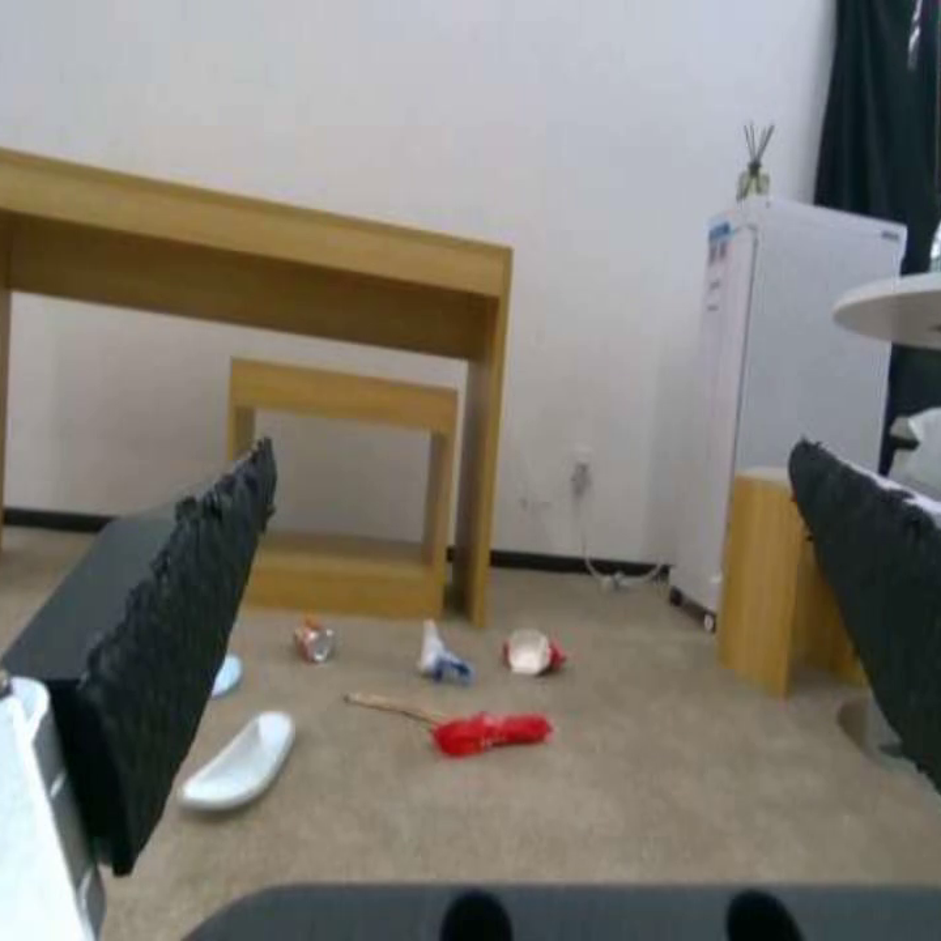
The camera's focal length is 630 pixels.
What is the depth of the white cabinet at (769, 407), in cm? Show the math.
Real size ≈ 54.3 cm
Opposite edges: (703, 399), (880, 422)
Apparent size = √((880 - 703)² + (422 - 399)²) = 178 px
Distance from the camera = focal length × real size / apparent size = 630 × 54.3 / 178 = 192.2 cm
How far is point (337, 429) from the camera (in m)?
2.20
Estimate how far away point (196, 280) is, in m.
1.80
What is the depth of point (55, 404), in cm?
201.1
